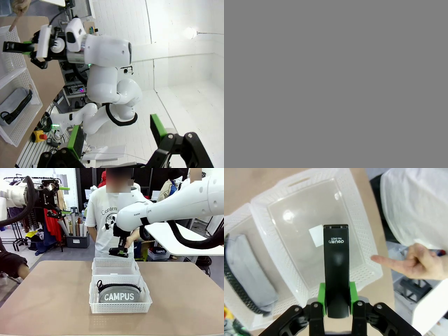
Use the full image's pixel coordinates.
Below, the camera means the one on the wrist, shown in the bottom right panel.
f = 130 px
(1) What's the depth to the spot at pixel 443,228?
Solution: Approx. 25.0 cm.
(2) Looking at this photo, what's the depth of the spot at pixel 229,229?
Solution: Approx. 23.4 cm.
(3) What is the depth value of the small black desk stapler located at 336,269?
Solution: Approx. 13.2 cm.
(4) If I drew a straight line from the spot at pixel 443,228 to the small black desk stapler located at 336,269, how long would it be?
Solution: Approx. 32.1 cm.
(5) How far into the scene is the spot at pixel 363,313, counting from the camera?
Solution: Approx. 9.5 cm.
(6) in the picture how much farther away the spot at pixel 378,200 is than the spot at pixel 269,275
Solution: Approx. 15.3 cm.
